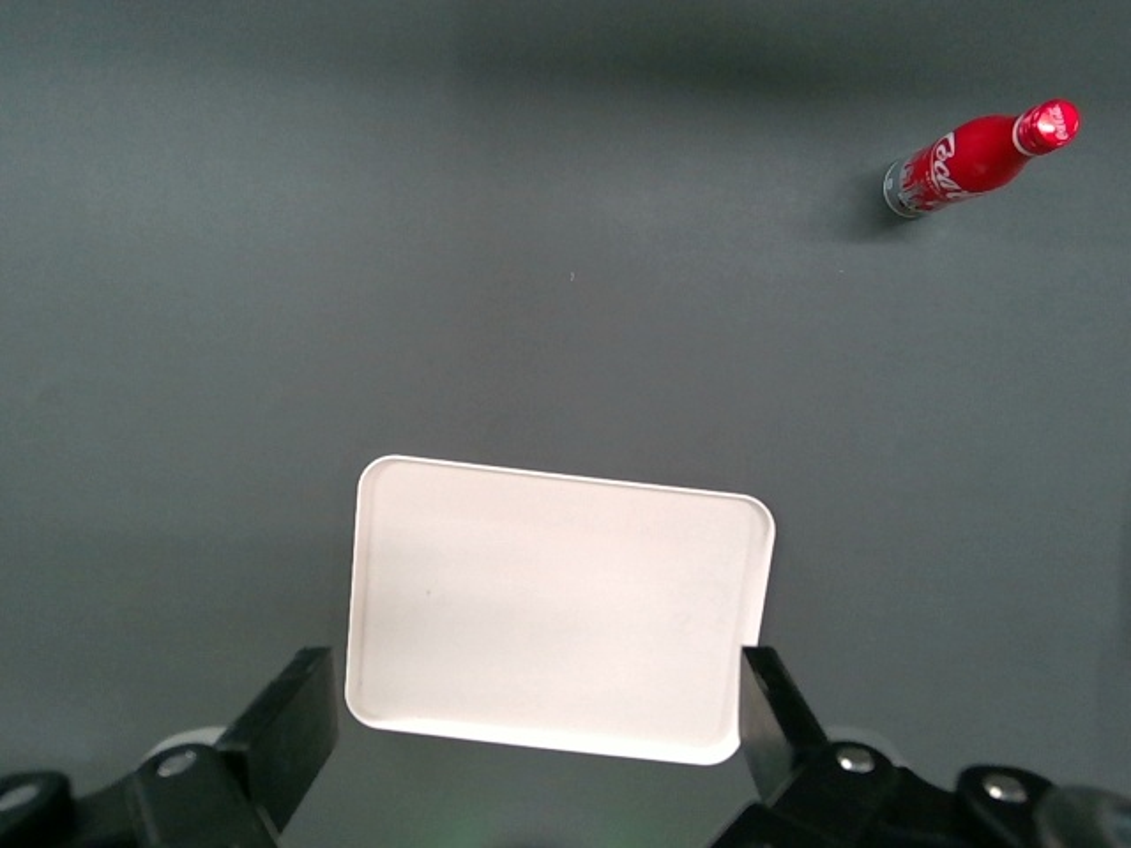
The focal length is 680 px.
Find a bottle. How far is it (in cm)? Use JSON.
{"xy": [986, 151], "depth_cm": 44.0}
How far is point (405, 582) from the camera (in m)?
0.620
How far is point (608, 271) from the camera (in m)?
0.587
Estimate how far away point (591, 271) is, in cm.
58.7
